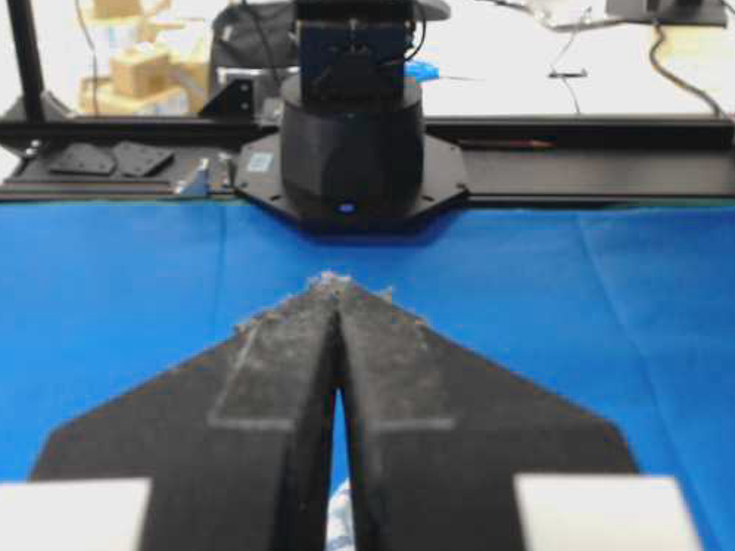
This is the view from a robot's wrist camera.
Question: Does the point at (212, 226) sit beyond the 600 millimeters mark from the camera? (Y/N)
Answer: Y.

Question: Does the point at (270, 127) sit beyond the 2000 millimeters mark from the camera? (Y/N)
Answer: N.

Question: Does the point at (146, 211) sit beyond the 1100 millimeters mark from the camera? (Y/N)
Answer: N.

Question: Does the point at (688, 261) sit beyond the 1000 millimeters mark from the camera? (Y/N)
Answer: N.

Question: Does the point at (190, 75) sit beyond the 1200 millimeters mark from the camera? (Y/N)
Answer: Y.

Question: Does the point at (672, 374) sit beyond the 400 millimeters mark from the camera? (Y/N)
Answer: Y.

